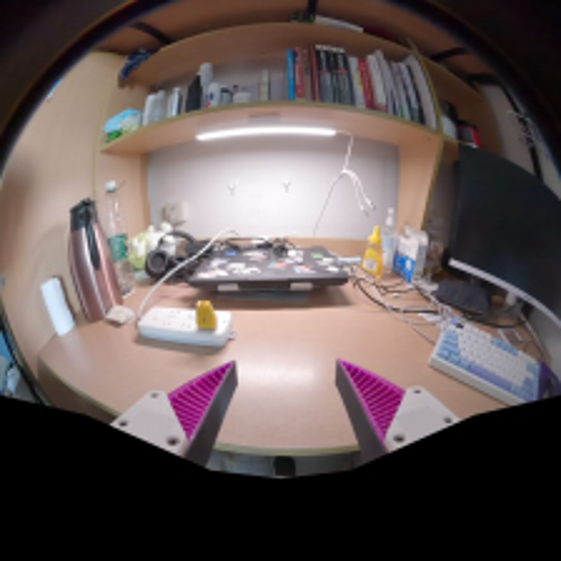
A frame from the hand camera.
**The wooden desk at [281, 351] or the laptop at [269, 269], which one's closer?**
The wooden desk is nearer the lens.

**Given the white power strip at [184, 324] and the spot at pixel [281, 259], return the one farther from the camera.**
It's the spot at pixel [281, 259].

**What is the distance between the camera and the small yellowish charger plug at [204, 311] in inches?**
The small yellowish charger plug at [204, 311] sits about 12.8 inches away.

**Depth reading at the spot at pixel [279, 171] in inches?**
Looks like 31.2 inches.

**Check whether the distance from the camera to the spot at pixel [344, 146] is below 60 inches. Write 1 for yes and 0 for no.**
1

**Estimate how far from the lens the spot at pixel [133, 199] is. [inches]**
I'd estimate 25.0 inches.

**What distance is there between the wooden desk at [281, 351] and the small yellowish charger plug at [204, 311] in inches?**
roughly 5.4 inches

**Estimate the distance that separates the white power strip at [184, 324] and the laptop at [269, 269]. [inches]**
~9.1 inches

